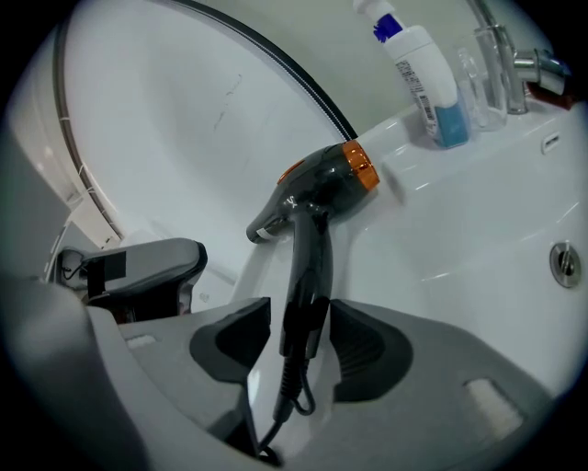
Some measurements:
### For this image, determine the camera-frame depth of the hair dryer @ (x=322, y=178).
approximately 12.9 centimeters

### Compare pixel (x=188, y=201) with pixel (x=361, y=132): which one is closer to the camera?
pixel (x=361, y=132)

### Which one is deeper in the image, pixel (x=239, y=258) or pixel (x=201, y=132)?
pixel (x=239, y=258)

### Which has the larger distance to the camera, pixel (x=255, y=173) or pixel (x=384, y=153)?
pixel (x=255, y=173)

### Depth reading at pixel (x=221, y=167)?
approximately 27.9 centimeters

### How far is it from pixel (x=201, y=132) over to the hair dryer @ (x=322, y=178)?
approximately 28.7 centimeters

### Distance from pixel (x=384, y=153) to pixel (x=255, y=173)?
approximately 23.8 centimeters

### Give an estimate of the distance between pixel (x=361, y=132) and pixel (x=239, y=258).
approximately 66.1 centimeters

